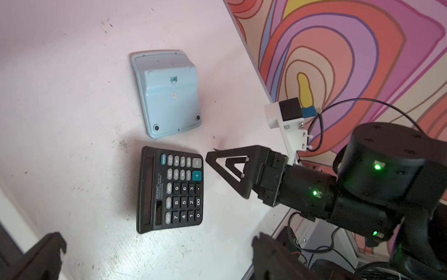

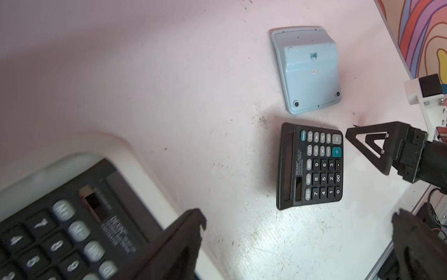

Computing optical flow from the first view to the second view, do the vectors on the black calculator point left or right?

Right

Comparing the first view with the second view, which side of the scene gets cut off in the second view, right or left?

Right

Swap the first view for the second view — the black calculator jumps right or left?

Right

